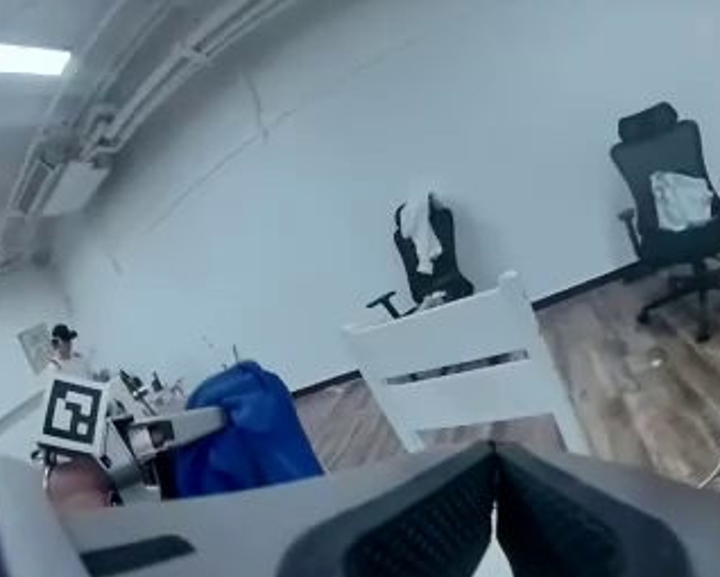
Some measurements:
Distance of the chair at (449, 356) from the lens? around 53.8 centimeters
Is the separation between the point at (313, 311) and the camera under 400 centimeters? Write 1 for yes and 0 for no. 1
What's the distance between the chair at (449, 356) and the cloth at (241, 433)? around 32.0 centimeters
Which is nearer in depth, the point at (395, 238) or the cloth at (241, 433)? the cloth at (241, 433)
